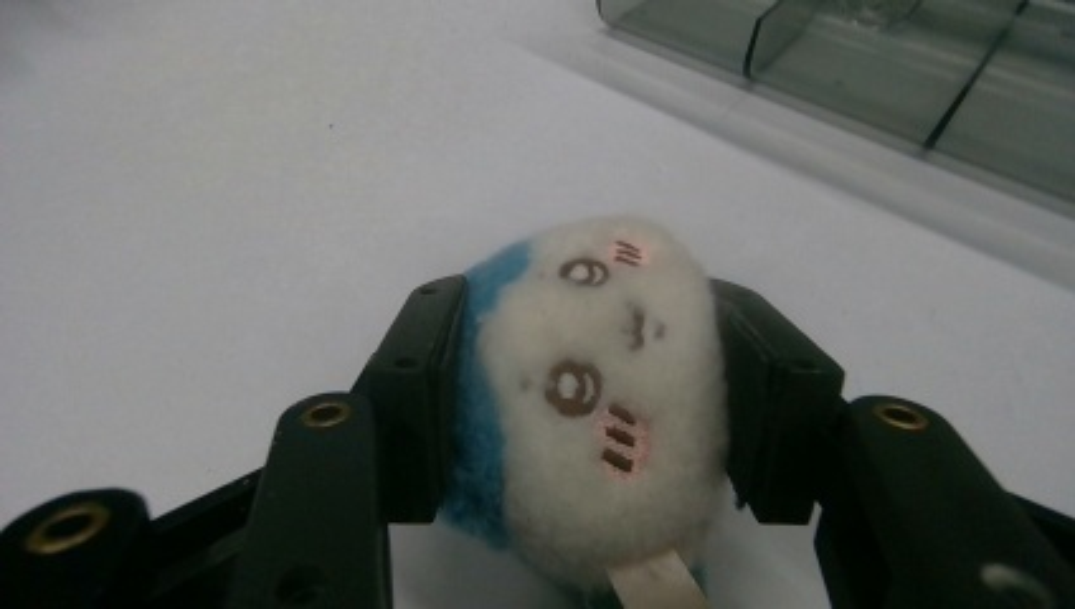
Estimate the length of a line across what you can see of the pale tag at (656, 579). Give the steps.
Actual span ≈ 1.1 cm
Endpoints: (609, 579), (693, 579)
Span in the image = 693 - 609 = 84 px
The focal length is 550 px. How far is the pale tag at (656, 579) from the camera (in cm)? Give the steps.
Depth = focal length × actual span / span in the image = 550 × 1.1 / 84 = 7.2 cm
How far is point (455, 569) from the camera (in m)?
0.106
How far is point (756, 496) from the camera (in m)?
0.076
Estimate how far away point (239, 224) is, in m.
0.162
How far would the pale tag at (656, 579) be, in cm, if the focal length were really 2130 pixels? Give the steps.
Depth = focal length × actual span / span in the image = 2130 × 1.1 / 84 = 27.9 cm
